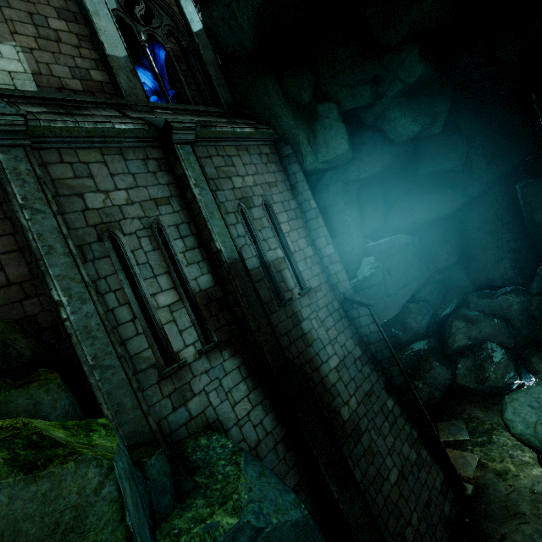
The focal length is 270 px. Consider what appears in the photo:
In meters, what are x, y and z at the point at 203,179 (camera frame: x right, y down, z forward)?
(-1.61, -2.17, 6.47)

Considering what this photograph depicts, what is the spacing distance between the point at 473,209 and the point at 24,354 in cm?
1661

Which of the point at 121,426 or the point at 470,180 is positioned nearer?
the point at 121,426

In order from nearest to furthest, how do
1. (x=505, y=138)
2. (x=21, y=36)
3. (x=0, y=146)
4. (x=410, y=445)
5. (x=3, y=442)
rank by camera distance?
(x=3, y=442) → (x=0, y=146) → (x=21, y=36) → (x=410, y=445) → (x=505, y=138)

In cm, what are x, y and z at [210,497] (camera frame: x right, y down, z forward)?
(-93, 347, 416)

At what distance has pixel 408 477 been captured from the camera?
322 inches

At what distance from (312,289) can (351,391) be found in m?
3.25

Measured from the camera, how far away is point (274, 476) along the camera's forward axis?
4828 mm

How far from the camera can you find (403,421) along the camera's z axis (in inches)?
351

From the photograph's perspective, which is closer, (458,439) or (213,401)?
(213,401)

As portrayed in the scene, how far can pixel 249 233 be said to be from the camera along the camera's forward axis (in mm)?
7668

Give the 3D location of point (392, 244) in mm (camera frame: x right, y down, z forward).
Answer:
(6064, -1331, 13523)

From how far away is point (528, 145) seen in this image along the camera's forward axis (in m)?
11.3

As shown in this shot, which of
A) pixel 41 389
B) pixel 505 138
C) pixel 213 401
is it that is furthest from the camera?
pixel 505 138

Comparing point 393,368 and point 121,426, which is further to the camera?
point 393,368

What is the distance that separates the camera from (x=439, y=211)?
12.8 metres

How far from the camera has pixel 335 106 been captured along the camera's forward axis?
337 inches

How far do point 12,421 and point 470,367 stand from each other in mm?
16769

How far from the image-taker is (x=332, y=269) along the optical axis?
9.16 m

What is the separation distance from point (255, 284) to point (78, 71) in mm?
7031

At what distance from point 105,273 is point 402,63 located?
9712mm

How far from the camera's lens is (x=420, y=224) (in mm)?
13656

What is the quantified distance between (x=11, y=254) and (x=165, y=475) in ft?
16.3
